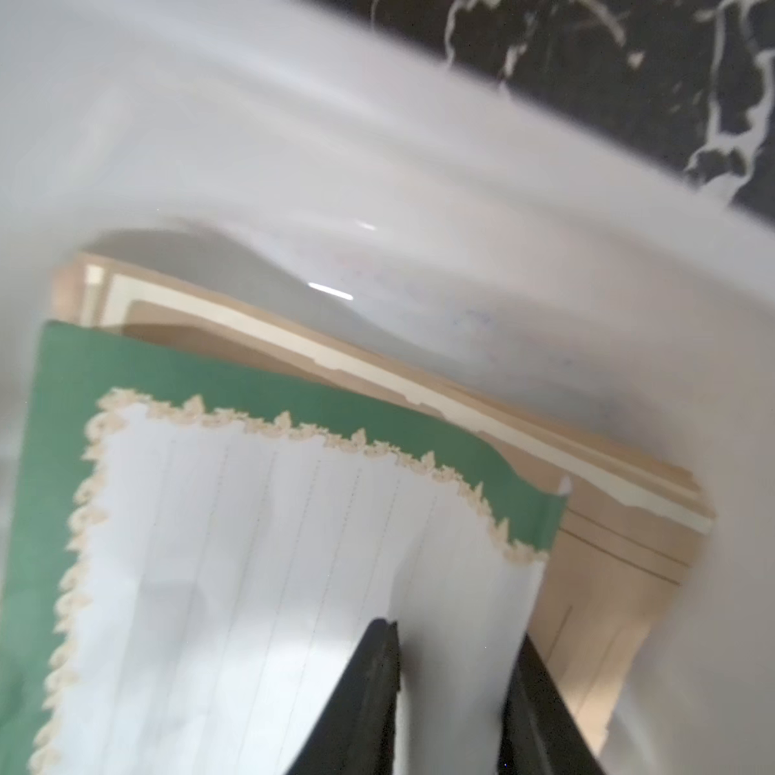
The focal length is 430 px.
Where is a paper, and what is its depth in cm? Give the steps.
Location: (256, 526)
Edge pixels: (12, 547), (524, 628)
Span in the image = sqrt((524 - 12)**2 + (628 - 547)**2) = 518 px
True span ~ 10.2 cm
Depth = focal length * true span / span in the image = 430 * 10.2 / 518 = 8.5 cm
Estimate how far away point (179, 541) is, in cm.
9.0
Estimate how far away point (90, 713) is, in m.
0.093
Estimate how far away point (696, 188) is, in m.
0.104
